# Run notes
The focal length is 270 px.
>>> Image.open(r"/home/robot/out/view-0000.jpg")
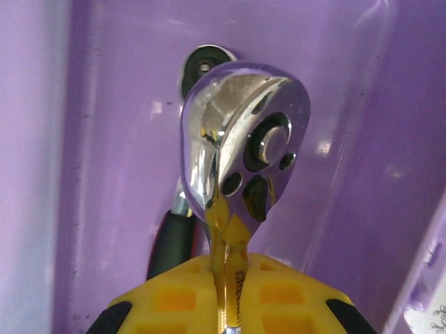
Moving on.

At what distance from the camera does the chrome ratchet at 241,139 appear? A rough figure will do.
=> The depth is 7 cm.
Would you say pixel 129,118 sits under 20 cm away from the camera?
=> yes
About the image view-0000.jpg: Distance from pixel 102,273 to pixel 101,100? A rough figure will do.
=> Somewhere around 11 cm.
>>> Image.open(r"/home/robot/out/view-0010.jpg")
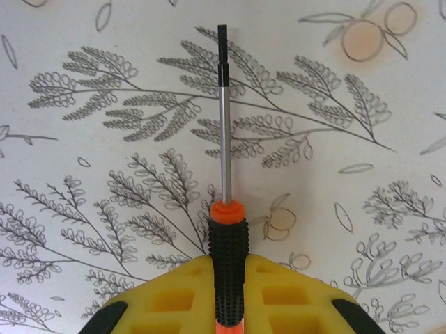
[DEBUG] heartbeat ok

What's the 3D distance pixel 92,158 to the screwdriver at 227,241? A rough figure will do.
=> It's about 5 cm.
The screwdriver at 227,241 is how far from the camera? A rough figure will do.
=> Estimated at 8 cm.
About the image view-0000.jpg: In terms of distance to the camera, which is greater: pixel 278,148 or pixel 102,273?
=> Pixel 102,273 is deeper.
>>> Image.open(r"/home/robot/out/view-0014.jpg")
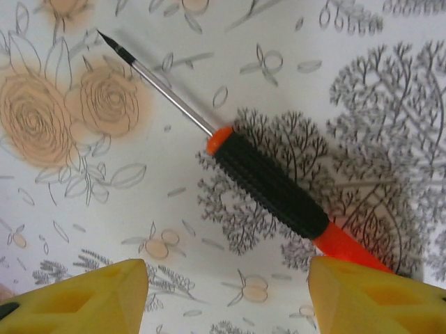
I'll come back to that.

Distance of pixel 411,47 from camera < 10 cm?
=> yes
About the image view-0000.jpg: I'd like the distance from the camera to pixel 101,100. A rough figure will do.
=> Pixel 101,100 sits about 15 cm away.
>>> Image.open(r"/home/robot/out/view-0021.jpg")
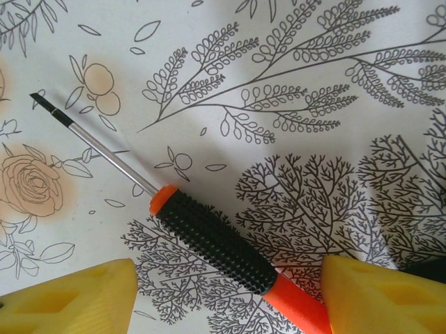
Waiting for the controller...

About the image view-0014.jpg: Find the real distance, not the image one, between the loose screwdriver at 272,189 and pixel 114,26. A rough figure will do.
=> About 8 cm, straight-line.
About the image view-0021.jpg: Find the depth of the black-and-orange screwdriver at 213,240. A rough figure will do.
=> That's 8 cm.
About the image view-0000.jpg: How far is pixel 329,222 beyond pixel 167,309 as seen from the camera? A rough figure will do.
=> Looks like 7 cm.
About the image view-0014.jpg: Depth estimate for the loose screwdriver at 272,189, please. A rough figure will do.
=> Roughly 9 cm.
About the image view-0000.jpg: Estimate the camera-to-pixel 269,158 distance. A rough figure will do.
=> That's 8 cm.
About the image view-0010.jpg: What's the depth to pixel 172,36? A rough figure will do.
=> Maybe 7 cm.
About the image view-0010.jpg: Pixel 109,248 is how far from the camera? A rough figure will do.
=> About 10 cm.
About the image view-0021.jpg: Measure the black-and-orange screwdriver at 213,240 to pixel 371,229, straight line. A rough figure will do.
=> Around 5 cm.
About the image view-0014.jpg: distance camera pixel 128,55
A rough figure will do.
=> I'd estimate 9 cm.
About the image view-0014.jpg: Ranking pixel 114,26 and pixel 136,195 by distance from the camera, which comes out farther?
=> Pixel 136,195 is further.
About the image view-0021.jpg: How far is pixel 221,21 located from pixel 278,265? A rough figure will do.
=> Estimated: 8 cm.
